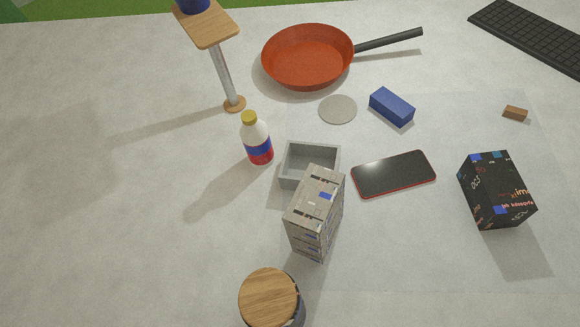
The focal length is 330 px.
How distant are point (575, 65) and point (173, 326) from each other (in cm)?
101.5

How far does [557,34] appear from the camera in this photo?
0.81 meters

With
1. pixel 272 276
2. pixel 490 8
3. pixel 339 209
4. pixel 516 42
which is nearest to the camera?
pixel 272 276

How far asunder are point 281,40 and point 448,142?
0.51 meters

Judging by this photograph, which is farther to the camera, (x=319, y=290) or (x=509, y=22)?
(x=509, y=22)

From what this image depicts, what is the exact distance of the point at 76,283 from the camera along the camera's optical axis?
0.63 metres

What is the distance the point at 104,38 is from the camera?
105.0 centimetres

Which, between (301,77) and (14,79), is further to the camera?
(14,79)

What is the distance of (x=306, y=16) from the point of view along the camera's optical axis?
3.262ft

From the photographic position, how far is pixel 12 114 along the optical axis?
90.7 cm

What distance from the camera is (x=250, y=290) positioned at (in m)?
0.44

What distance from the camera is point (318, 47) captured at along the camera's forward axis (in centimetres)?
90.7

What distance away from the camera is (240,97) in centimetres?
83.4

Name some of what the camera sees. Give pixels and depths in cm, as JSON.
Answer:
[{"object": "keyboard", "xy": [531, 35], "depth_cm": 82.4}, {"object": "block", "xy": [514, 113], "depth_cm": 70.3}, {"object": "box", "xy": [495, 191], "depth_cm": 55.6}]

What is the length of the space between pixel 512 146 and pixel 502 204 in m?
0.20

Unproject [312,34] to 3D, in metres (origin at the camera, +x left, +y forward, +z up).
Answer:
(-0.062, 0.914, 0.359)

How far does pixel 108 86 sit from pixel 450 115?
35.38 inches

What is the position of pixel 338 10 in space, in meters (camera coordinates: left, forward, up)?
(-0.148, 0.994, 0.462)
